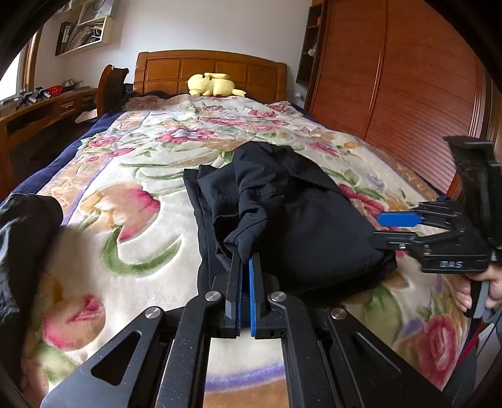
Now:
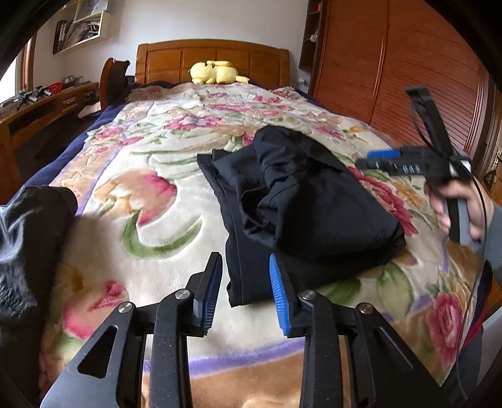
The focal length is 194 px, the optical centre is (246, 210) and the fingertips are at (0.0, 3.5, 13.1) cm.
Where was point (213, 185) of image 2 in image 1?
[194, 204]
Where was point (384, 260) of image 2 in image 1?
[372, 284]
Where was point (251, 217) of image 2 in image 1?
[221, 246]
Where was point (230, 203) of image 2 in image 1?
[207, 226]
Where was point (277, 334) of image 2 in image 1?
[250, 361]
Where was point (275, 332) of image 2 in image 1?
[248, 360]
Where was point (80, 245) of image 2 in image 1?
[63, 256]
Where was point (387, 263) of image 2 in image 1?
[376, 287]
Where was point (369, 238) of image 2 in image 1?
[353, 265]
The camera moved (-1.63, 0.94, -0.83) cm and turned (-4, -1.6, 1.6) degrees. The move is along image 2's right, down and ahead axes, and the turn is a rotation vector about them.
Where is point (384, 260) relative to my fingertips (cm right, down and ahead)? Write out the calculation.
In image 1: (372, 284)
Lens distortion: too large to triangulate
Estimated depth: about 19.9 cm
Right of the camera: about 17.9 cm
Down from the camera: about 6.4 cm
From the fingertips = (right, down, depth) - fingertips = (17.9, 6.4, 19.9) - (0.0, 3.5, 13.1) = (17.9, 2.9, 6.8) cm
Is that point where the fingertips would close? no
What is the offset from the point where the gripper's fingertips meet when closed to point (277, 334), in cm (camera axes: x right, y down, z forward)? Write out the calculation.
In image 1: (250, 361)
Lens distortion: too large to triangulate
Estimated depth: about 14.1 cm
Right of the camera: about 2.7 cm
Down from the camera: about 10.6 cm
From the fingertips = (right, down, depth) - fingertips = (2.7, 10.6, 14.1) - (0.0, 3.5, 13.1) = (2.7, 7.1, 1.0) cm
Is that point where the fingertips would close? no
